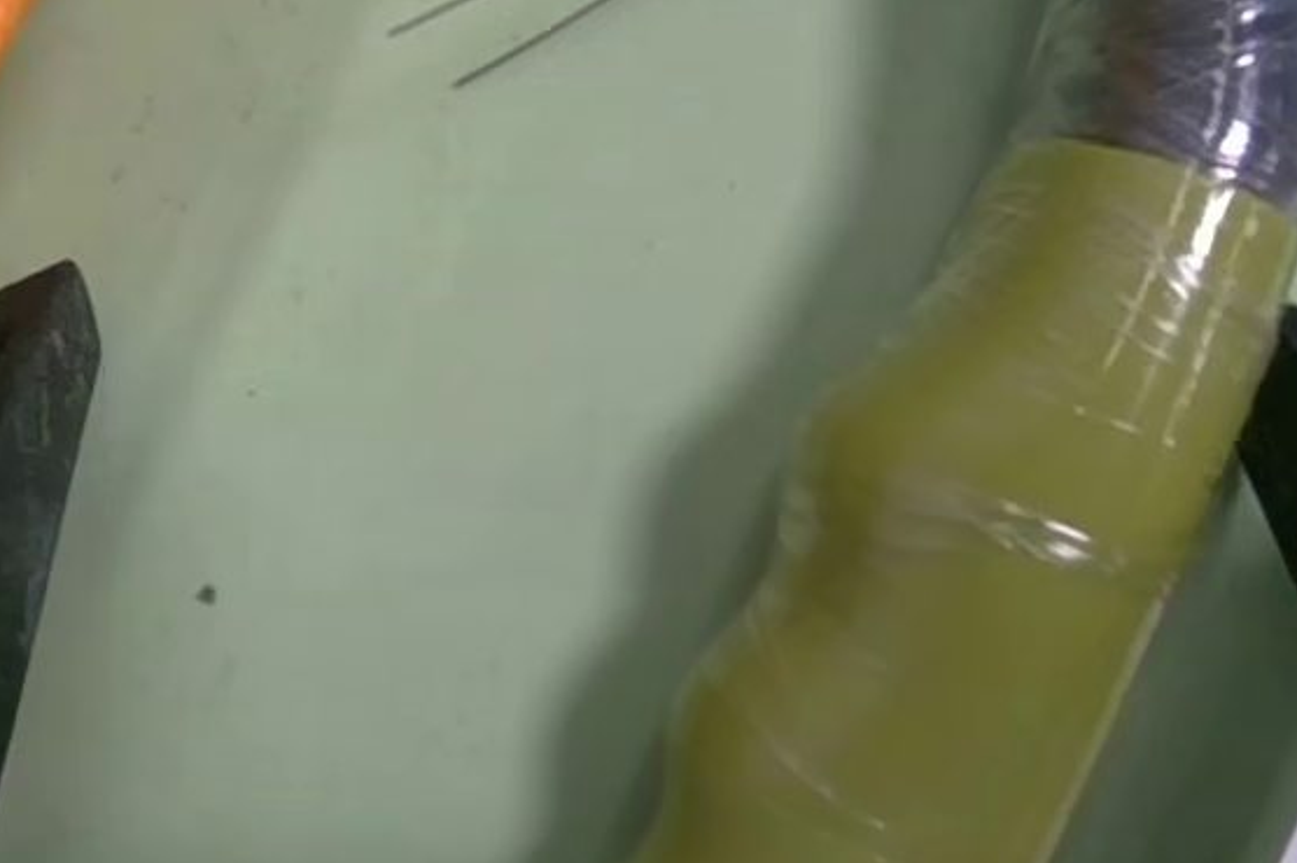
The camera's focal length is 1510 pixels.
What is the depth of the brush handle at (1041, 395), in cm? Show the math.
Real size: about 2.4 cm
Endpoints: (893, 330), (1226, 477)
Size in the image = sqrt((1226 - 893)^2 + (477 - 330)^2) = 364 px
Distance = focal length * real size / size in the image = 1510 * 2.4 / 364 = 10.0 cm
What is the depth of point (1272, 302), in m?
0.098
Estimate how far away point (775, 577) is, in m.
0.109
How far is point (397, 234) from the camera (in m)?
0.125
